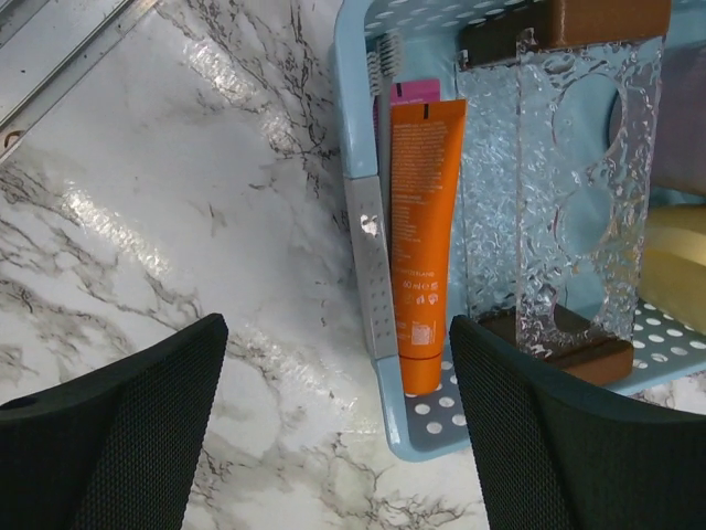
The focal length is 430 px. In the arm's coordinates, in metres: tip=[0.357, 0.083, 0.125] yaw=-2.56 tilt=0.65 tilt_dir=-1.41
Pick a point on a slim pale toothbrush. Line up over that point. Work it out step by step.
Slim pale toothbrush: at (385, 133)
Spot straight below the gripper: (289, 251)
Offset right in the picture ≈ 0.050 m
Offset up in the picture ≈ 0.064 m
Picture right, in the arm's axes = (cos(yaw), sin(yaw)) = (cos(-2.56), sin(-2.56)) = (-0.836, -0.549)
Picture up, in the arm's axes = (-sin(yaw), cos(yaw)) = (0.549, -0.836)
Move = offset right × picture right + offset up × picture up = 0.050 × (-0.836, -0.549) + 0.064 × (0.549, -0.836) = (-0.007, -0.081) m
Goal = tip + move = (0.357, 0.083) + (-0.007, -0.081) = (0.350, 0.002) m
Length of the move = √((-0.007)² + (-0.081)²) = 0.081 m
Already lined up (within 0.02 m)? 0.081 ≥ 0.02, so no
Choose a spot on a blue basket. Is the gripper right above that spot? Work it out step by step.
Blue basket: at (449, 432)
Spot straight below the gripper: (289, 251)
Offset right in the picture ≈ 0.069 m
Offset up in the picture ≈ -0.085 m
Picture right, in the arm's axes = (cos(yaw), sin(yaw)) = (cos(-2.56), sin(-2.56)) = (-0.836, -0.549)
Picture up, in the arm's axes = (-sin(yaw), cos(yaw)) = (0.549, -0.836)
Move = offset right × picture right + offset up × picture up = 0.069 × (-0.836, -0.549) + (-0.085) × (0.549, -0.836) = (-0.104, 0.033) m
Goal = tip + move = (0.357, 0.083) + (-0.104, 0.033) = (0.253, 0.116) m
Length of the move = √((-0.104)² + 0.033²) = 0.109 m
Lined up (within 0.02 m)? 0.109 ≥ 0.02, so no
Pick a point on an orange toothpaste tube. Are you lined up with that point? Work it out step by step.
Orange toothpaste tube: at (421, 237)
Spot straight below the gripper: (289, 251)
Offset right in the picture ≈ 0.057 m
Offset up in the picture ≈ 0.015 m
Picture right, in the arm's axes = (cos(yaw), sin(yaw)) = (cos(-2.56), sin(-2.56)) = (-0.836, -0.549)
Picture up, in the arm's axes = (-sin(yaw), cos(yaw)) = (0.549, -0.836)
Move = offset right × picture right + offset up × picture up = 0.057 × (-0.836, -0.549) + 0.015 × (0.549, -0.836) = (-0.039, -0.044) m
Goal = tip + move = (0.357, 0.083) + (-0.039, -0.044) = (0.318, 0.039) m
Length of the move = √((-0.039)² + (-0.044)²) = 0.059 m
Lined up (within 0.02 m)? 0.059 ≥ 0.02, so no
